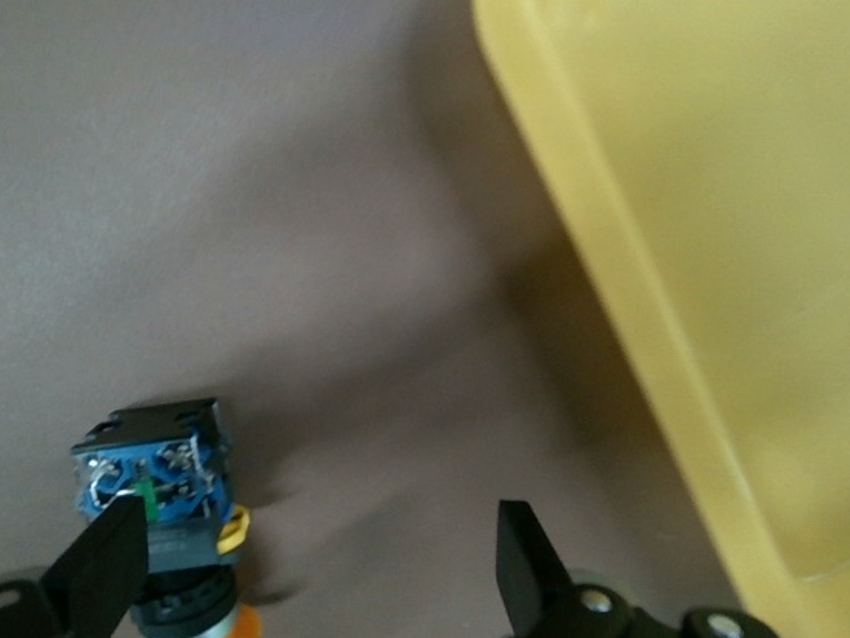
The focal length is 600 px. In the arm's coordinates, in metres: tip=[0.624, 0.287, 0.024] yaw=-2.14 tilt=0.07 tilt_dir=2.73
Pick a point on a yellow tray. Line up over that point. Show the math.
Yellow tray: pixel (675, 63)
Going straight down, the gripper lands at: (333, 469)
Offset right in the image ≈ 0.099 m
Offset up in the image ≈ 0.122 m
Image right, in the arm's axes = (cos(yaw), sin(yaw)) = (cos(-2.14), sin(-2.14)) = (-0.539, -0.842)
Image up, in the arm's axes = (-sin(yaw), cos(yaw)) = (0.842, -0.539)
Move = offset right * image right + offset up * image up = 0.099 * (-0.539, -0.842) + 0.122 * (0.842, -0.539) = (0.049, -0.149) m
Goal = tip + move = (0.624, 0.287) + (0.049, -0.149) = (0.673, 0.138) m
Length of the move = sqrt(0.049^2 + (-0.149)^2) = 0.157 m
Lined up before moving (within 0.02 m)? 0.157 >= 0.02, so no
